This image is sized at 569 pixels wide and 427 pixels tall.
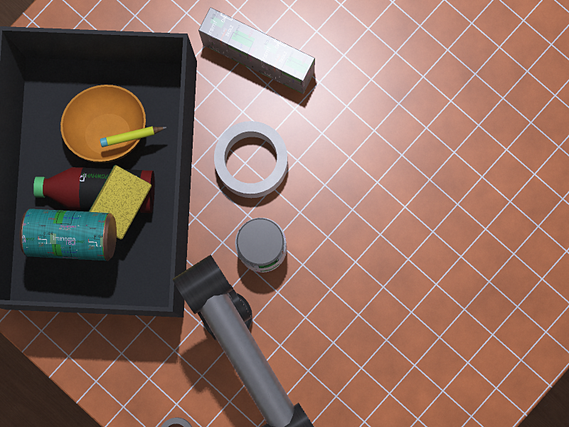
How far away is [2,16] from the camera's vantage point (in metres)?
3.04

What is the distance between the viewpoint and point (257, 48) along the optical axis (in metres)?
2.02

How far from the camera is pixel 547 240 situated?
2075 mm

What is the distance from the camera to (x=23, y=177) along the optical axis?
209.5 cm

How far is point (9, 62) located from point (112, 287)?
1.167ft

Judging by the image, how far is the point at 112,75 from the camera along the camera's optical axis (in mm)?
2111

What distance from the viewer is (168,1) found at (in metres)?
2.13

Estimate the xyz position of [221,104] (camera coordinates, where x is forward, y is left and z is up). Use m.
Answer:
(2.106, 0.093, 0.161)

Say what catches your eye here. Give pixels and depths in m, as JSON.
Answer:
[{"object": "can", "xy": [68, 234], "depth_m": 1.933}, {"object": "sponge", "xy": [121, 198], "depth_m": 1.998}]

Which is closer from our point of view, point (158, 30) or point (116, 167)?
point (116, 167)

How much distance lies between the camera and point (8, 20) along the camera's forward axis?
3.04 meters

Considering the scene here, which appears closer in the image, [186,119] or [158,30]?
[186,119]

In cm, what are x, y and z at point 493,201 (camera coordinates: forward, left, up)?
(208.3, -30.6, 1.7)

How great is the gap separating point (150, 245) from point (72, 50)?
30.3cm

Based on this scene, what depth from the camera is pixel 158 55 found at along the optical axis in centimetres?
206.3

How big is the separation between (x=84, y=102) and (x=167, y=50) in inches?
6.22

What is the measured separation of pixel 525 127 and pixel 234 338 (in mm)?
576
